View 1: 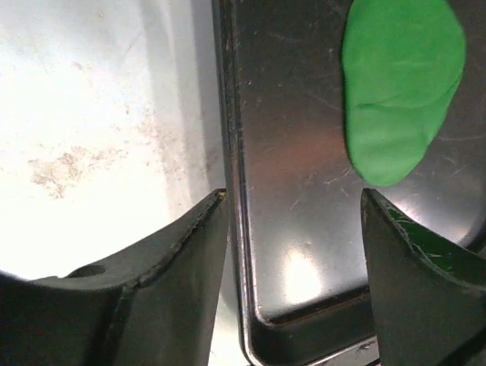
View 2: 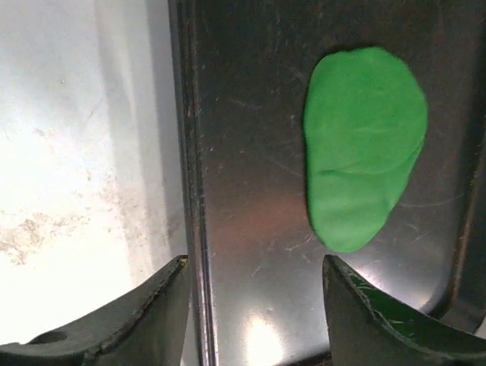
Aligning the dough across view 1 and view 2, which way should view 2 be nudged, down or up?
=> Up.
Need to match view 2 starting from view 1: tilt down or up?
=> Up.
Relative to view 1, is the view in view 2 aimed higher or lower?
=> Higher.
